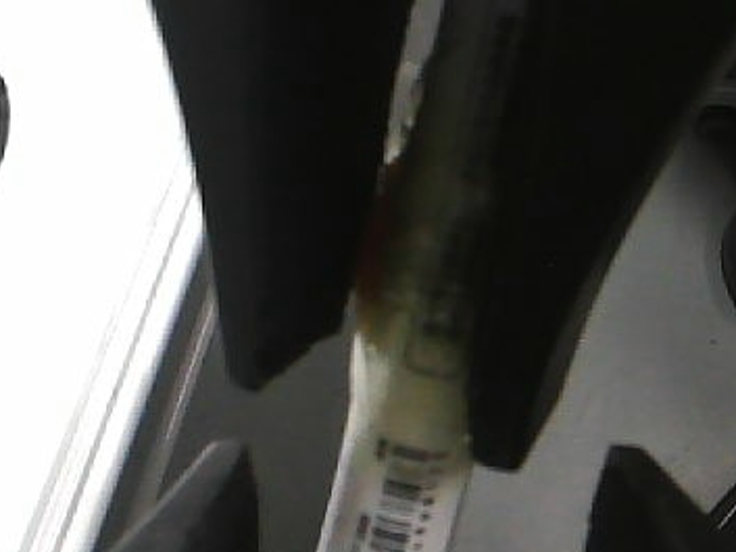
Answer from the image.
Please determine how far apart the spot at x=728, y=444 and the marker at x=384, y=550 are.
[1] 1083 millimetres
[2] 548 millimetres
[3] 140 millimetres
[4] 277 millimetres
[1] 1083 millimetres
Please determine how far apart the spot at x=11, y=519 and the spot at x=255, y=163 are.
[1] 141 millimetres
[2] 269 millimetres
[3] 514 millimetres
[2] 269 millimetres
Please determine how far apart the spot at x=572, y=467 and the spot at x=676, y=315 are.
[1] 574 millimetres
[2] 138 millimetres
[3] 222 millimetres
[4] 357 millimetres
[3] 222 millimetres
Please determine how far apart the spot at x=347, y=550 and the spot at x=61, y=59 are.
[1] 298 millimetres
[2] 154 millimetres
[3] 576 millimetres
[1] 298 millimetres
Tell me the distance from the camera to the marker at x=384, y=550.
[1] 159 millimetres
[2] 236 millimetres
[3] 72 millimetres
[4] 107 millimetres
[4] 107 millimetres
